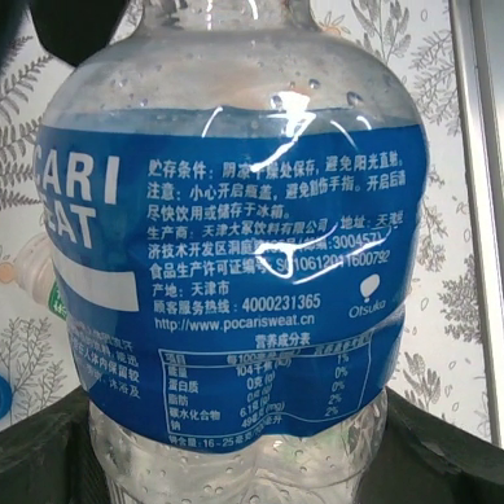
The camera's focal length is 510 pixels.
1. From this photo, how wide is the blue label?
about 51mm
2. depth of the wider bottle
about 60mm
